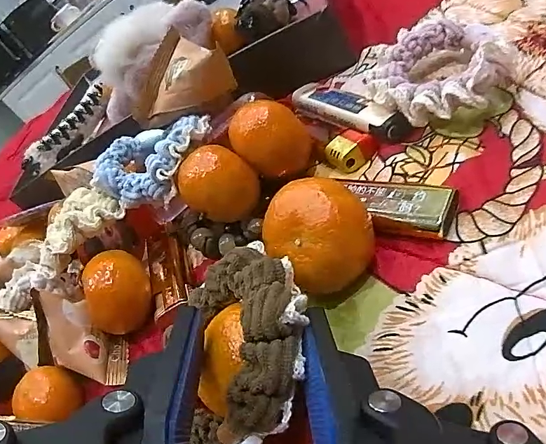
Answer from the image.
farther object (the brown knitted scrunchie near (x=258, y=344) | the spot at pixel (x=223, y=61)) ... the spot at pixel (x=223, y=61)
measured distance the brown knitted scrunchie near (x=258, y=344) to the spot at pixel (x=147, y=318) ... 101 mm
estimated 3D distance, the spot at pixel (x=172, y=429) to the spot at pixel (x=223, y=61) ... 169 mm
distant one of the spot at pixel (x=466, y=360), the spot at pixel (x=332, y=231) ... the spot at pixel (x=332, y=231)
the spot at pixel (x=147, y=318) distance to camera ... 193 mm
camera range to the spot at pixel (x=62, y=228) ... 187 mm
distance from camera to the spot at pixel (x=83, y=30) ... 1678 mm
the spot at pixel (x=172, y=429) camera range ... 73 mm
